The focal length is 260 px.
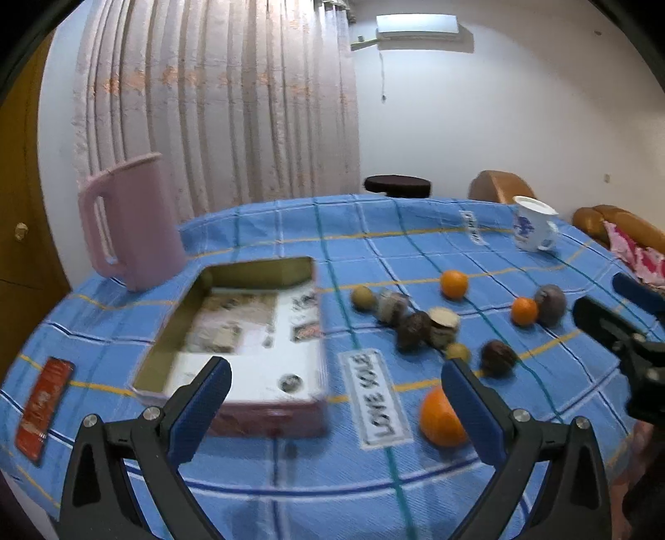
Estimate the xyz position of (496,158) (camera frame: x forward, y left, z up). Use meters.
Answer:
(1.938, -1.607, 1.280)

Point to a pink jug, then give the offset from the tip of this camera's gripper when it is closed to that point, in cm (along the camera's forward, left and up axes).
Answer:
(133, 224), offset (16.4, 31.0, 13.0)

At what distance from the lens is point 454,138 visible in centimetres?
202.9

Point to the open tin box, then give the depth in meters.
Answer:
(232, 332), 0.256 meters

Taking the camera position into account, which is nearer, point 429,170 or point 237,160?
point 237,160

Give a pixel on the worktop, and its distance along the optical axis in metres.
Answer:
(291, 469), 0.135 metres

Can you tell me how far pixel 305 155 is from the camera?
66.92 inches

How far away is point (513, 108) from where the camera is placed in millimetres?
1561

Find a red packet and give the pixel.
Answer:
(43,409)

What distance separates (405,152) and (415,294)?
2.519 metres

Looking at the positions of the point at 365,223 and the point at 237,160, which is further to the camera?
the point at 237,160

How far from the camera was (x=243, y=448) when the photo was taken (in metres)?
0.147

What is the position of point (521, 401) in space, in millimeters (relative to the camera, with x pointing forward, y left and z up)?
(157, -158, -97)

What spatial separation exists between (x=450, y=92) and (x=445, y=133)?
1.506 ft

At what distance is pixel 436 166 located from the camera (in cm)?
226.4

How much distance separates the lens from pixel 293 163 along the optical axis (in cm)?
158.9

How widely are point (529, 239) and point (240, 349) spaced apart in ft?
1.768

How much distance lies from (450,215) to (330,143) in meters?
1.876

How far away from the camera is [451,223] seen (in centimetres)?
46.5

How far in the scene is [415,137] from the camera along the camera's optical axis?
218.5 cm

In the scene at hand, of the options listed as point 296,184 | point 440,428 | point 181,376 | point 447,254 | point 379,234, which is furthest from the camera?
point 296,184
